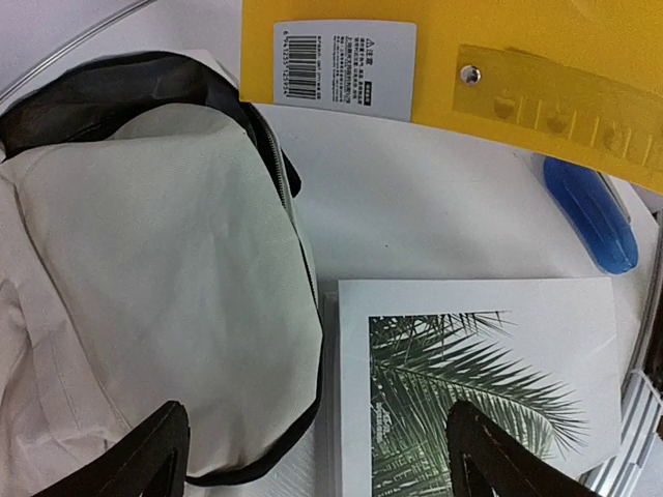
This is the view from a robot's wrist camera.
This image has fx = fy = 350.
tcp to the yellow folder near (570,88) along the approach axis, how far
A rough figure will do. Answer in a sentence.

Moving straight along its axis, the tool tip reaches the level of the yellow folder near (570,88) after 2 inches.

What is the fingertip distance to the bag near (157,271)? A rough figure will do. Answer in a sentence.

Measured from the fingertips, the bag near (157,271) is 5 inches away.

wrist view, how much up or down to line the jaws with the yellow folder near (570,88)? A rough figure will do. Answer in a sentence.

In the end effector frame, the vertical misalignment between the approach axis and the yellow folder near (570,88) is 4 inches up.

In the left-right direction, how far is the yellow folder near (570,88) from the fingers? A rough figure will do. Answer in a sentence.

Seen from the wrist camera, the yellow folder near (570,88) is offset from the fingertips by 3 inches right.

